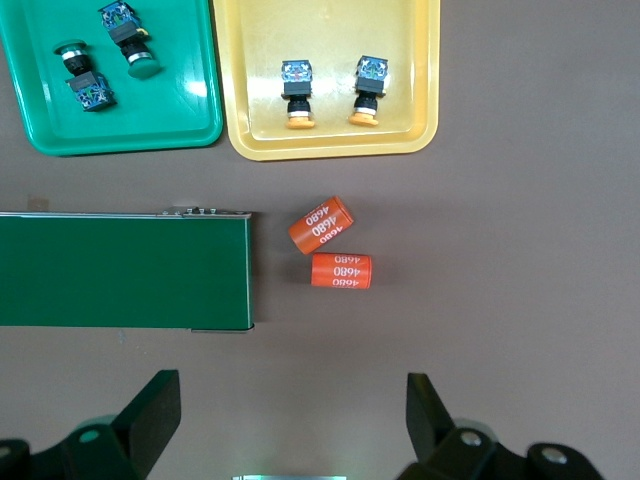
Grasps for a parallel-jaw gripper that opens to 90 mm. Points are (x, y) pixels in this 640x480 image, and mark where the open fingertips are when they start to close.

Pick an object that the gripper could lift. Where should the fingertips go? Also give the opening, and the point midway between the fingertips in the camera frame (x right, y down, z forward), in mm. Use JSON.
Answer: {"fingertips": [[306, 203], [333, 241]], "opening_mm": 65, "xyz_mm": [-3, -26, 538]}

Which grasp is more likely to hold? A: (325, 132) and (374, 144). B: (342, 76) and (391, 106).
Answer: B

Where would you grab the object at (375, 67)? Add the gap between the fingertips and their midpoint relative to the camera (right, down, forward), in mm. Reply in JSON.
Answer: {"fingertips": [[346, 90], [391, 96]], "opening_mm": 58, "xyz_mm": [59, -191, 496]}

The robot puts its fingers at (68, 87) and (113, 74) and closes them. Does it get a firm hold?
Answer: Yes

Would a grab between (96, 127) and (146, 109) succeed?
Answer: No

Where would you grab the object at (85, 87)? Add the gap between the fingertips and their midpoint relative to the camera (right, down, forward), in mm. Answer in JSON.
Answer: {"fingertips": [[66, 88], [111, 66]], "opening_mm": 68, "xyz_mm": [-299, -210, 490]}

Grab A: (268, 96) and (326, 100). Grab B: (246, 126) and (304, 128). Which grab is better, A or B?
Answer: A

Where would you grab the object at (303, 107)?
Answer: [[277, 96], [318, 95]]

